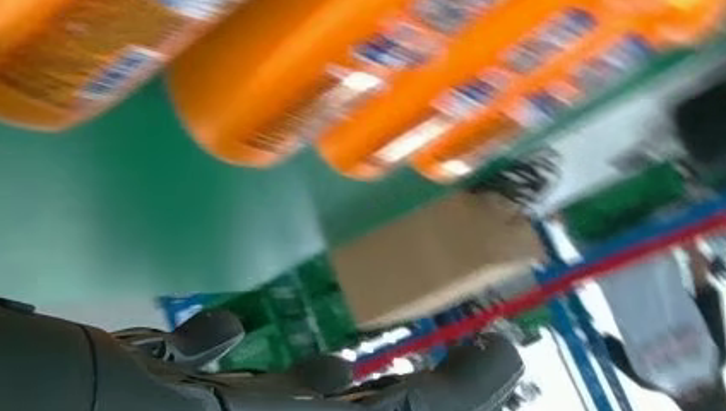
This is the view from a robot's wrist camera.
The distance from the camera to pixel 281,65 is 34 cm.
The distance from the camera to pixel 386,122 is 45 cm.
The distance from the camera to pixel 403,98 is 44 cm.
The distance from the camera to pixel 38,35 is 24 cm.
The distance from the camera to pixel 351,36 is 34 cm.
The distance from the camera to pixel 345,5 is 33 cm.
